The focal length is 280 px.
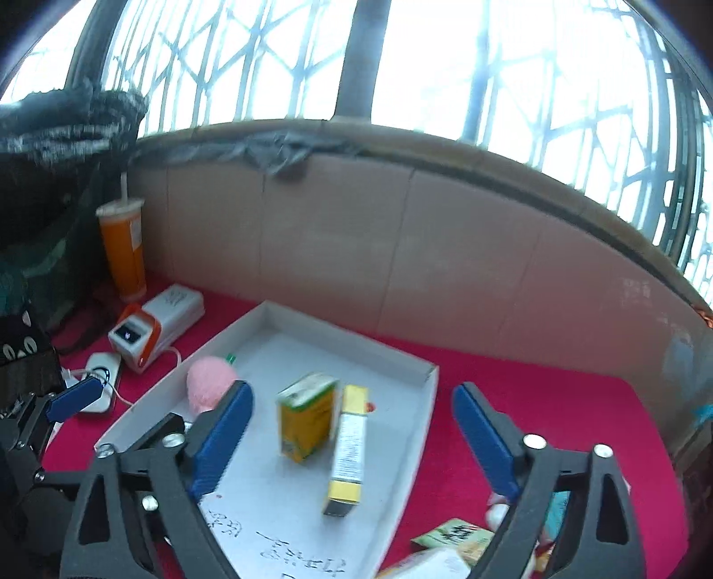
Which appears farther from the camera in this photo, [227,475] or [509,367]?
[509,367]

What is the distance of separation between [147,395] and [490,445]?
287 millimetres

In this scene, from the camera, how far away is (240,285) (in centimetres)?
43.2

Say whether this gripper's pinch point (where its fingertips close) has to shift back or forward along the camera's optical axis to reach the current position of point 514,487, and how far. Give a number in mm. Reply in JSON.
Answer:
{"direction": "back", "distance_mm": 76}

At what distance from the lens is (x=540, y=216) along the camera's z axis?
0.30m

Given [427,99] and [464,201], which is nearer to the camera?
[464,201]

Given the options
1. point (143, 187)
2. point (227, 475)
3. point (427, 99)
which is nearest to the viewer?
point (227, 475)

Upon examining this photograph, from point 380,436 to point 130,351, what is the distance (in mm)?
308

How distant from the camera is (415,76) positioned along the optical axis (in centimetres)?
40.0

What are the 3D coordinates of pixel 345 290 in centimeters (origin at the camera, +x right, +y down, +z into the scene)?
(-0.9, -2.6, 40.7)

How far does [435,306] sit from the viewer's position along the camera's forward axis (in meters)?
0.40

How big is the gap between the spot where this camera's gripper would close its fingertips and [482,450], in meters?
0.07

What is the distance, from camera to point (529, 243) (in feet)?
1.06

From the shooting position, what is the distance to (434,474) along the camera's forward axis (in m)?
0.24

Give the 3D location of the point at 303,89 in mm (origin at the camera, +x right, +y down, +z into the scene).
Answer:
(-102, -466, 442)

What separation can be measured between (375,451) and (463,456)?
0.337 ft

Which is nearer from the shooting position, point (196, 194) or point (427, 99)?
point (196, 194)

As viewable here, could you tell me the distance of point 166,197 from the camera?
369 millimetres

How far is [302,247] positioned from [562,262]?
0.40 metres

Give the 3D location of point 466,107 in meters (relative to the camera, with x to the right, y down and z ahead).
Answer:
(0.214, -0.374, 0.376)

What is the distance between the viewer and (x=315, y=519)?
0.604 ft

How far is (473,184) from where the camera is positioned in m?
0.32

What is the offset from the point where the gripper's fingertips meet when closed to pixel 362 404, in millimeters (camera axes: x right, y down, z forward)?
(8, 50, 108)

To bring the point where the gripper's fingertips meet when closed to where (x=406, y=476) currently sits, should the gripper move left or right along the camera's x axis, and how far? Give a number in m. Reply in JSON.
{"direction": "right", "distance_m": 0.047}

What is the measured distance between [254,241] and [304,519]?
1.204ft

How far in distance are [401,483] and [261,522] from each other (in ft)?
0.42

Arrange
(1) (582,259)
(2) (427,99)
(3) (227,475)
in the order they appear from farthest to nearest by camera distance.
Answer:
(2) (427,99), (1) (582,259), (3) (227,475)
